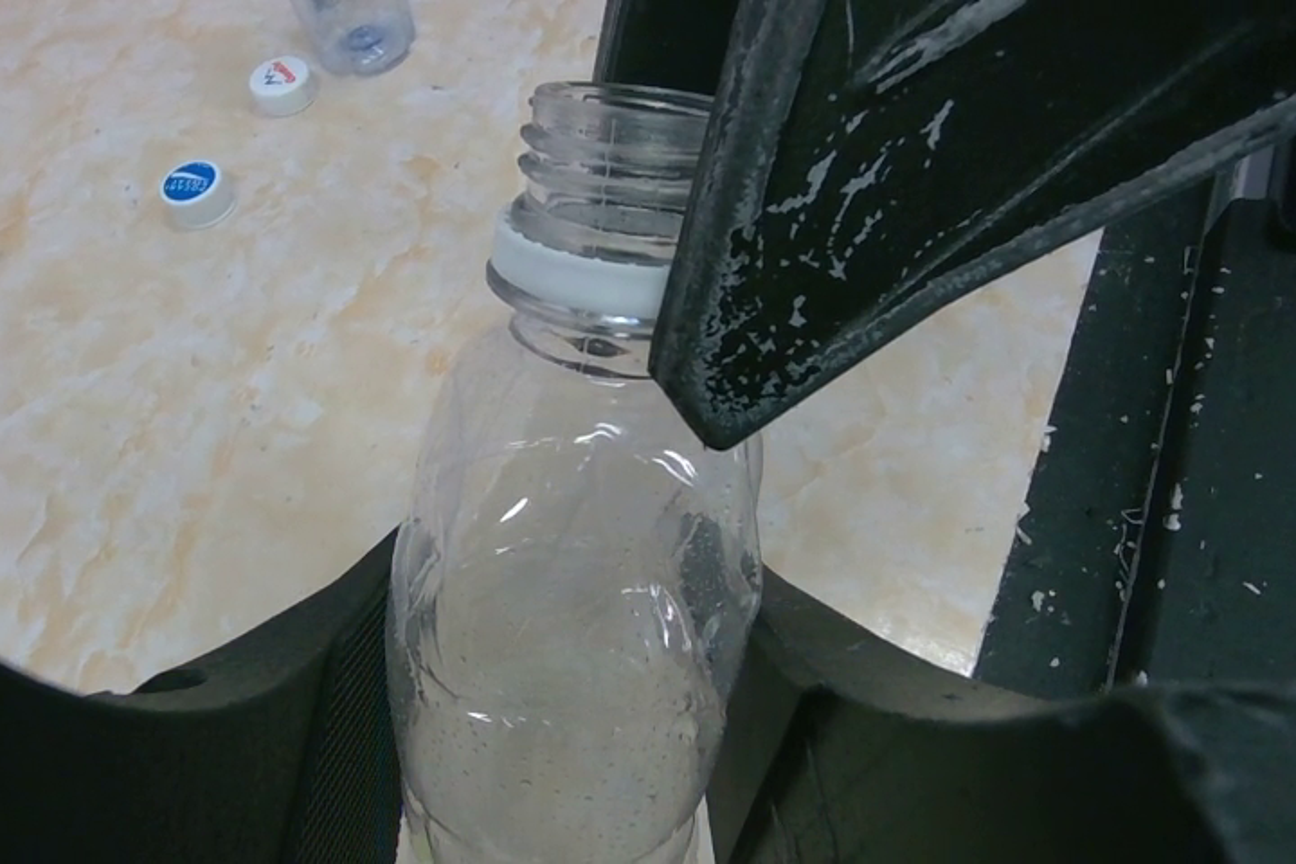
Prompt: For a person facing the camera, which one is on their left, the bottle at pixel <576, 602> or the white cap at pixel <285, 89>?
Response: the bottle

Prompt: Which side of the white cap at pixel <285, 89> is the midpoint between the white cap at pixel <285, 89> and the bottle at pixel <576, 602>, right or left?
Response: right

Prompt: Is the claim 'the white cap at pixel <285, 89> is nearer the camera than the bottle at pixel <576, 602>' false?
Response: yes

Prompt: A graduated filter darkens the photo progressively toward its top edge. Which of the bottle at pixel <576, 602> or the white cap at pixel <285, 89> gets darkened more?
Response: the white cap

